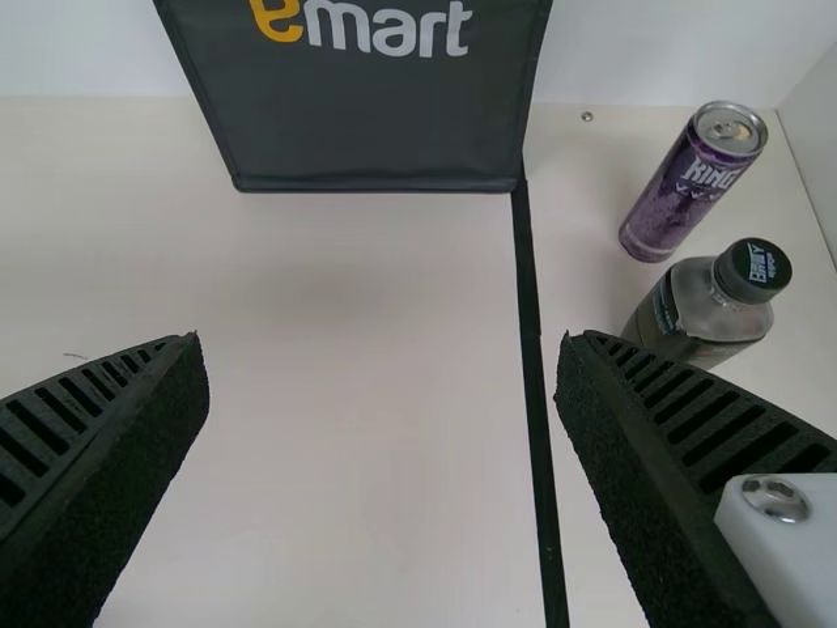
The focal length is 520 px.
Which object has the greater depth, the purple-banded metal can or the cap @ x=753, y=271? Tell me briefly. The more distant is the purple-banded metal can.
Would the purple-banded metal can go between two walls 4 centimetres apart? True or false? False
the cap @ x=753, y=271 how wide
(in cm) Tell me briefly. I'd estimate 4.3 centimetres.
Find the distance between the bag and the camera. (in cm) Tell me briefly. 41.3 centimetres, roughly.
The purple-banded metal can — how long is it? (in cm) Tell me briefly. 15.4 centimetres, roughly.
